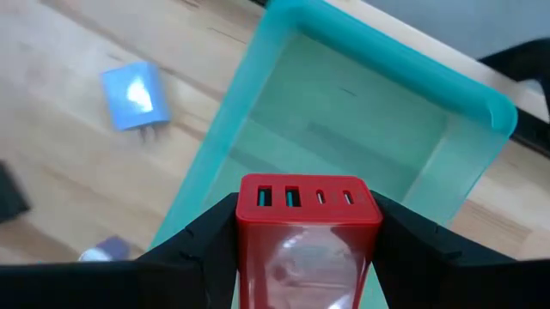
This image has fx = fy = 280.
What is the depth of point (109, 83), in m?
0.24
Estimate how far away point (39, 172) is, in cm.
29.7
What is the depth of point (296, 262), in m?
0.09
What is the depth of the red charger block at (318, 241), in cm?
8.4
